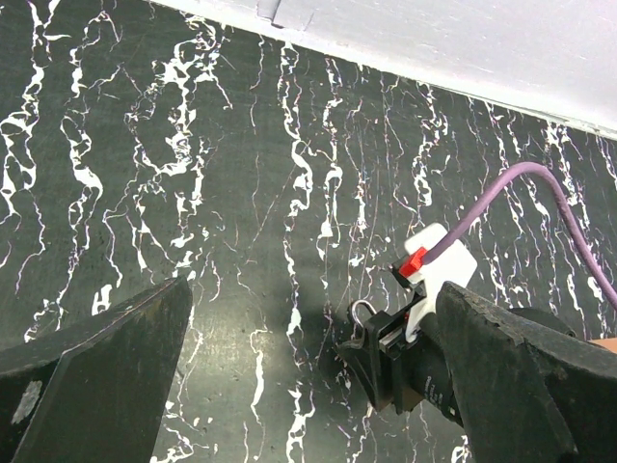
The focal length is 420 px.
The distance from the camera to point 159,182 is 41.6 centimeters.
Along the camera's viewing axis, point 558,362 is 7.3 centimeters out.
The camera's distance to point 278,413 comes out to 38.6 centimeters.
In this image, the depth of point 120,173 is roughly 40.4 centimeters.
